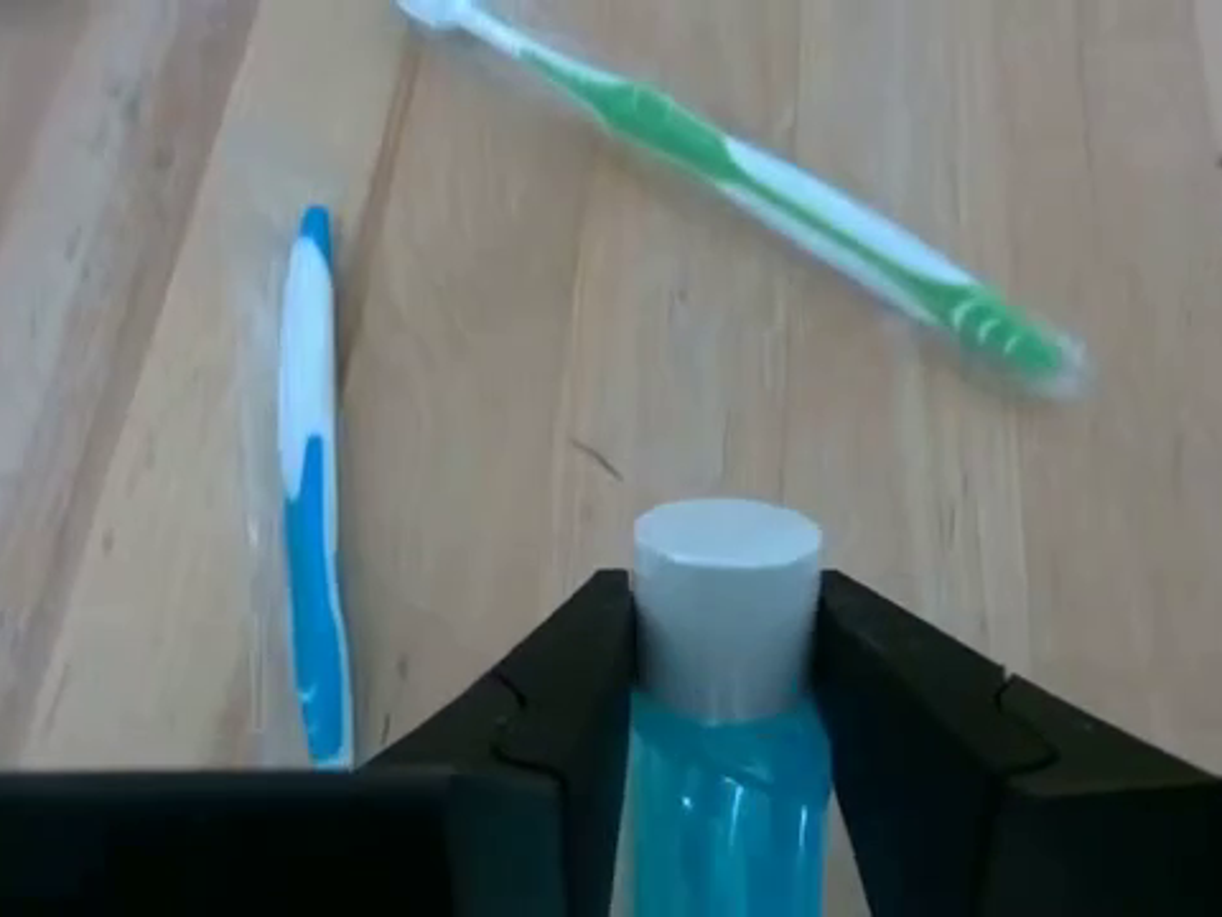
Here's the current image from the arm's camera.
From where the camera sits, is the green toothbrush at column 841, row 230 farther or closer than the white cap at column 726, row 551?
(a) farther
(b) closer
a
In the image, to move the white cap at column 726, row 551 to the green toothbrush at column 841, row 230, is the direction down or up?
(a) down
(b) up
b
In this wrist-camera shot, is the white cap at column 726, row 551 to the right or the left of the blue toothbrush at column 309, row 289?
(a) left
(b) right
b
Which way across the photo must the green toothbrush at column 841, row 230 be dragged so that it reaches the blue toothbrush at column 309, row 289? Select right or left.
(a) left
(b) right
a
